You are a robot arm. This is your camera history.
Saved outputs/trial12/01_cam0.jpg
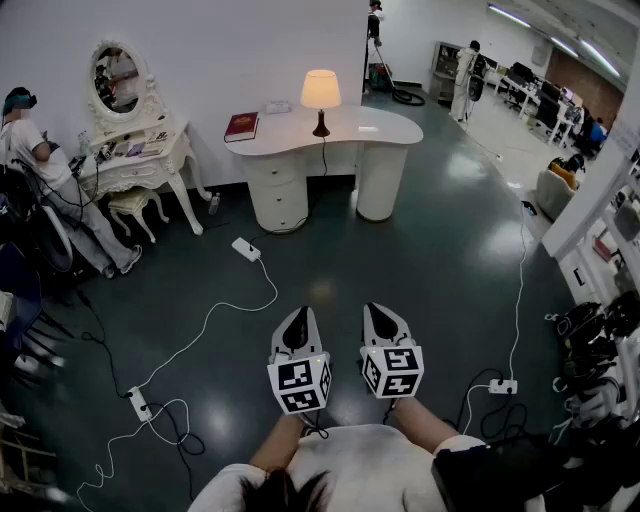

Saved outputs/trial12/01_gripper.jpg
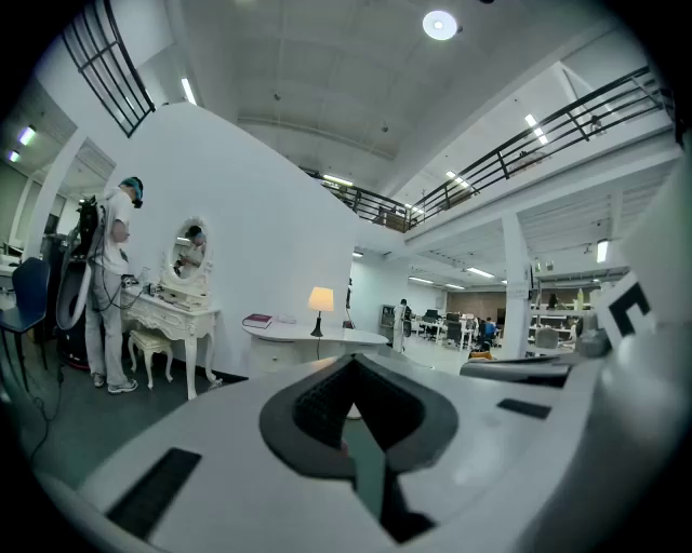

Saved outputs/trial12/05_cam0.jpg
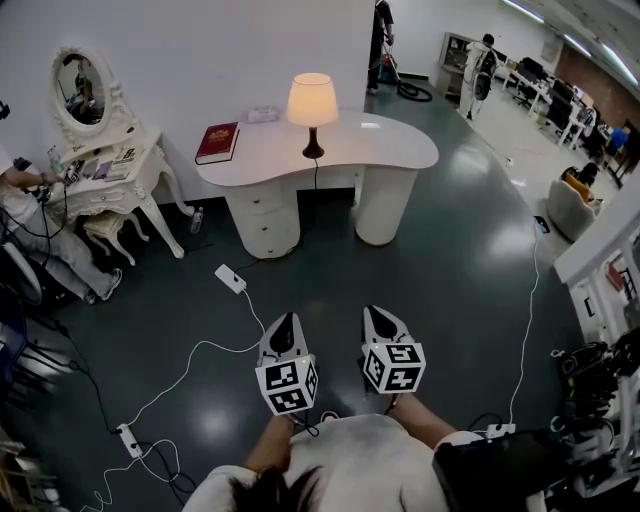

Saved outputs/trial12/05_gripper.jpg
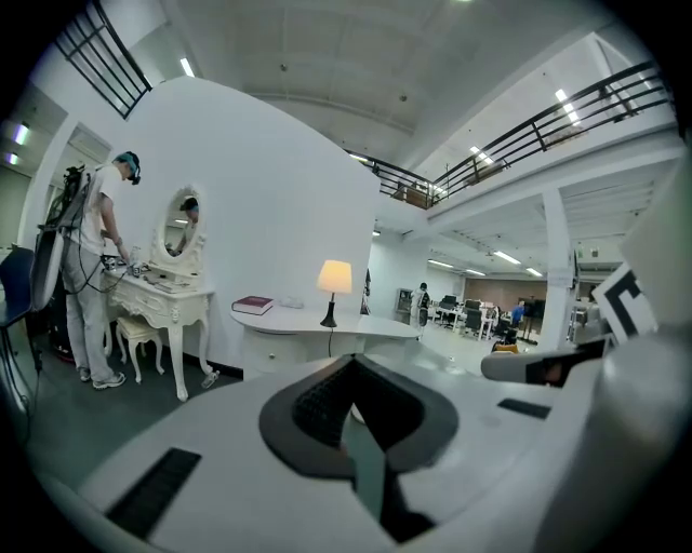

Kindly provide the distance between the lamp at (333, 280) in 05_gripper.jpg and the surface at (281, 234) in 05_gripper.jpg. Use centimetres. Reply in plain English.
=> About 71 cm apart.
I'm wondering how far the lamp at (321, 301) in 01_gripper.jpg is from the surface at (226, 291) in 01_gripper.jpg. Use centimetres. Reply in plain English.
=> roughly 101 cm
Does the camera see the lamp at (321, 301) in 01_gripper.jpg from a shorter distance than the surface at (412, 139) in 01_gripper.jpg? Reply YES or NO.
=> YES.
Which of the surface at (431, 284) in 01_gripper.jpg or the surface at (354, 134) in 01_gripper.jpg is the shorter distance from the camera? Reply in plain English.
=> The surface at (354, 134) in 01_gripper.jpg is the nearer one.
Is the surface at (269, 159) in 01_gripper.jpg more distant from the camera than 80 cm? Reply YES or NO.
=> YES.
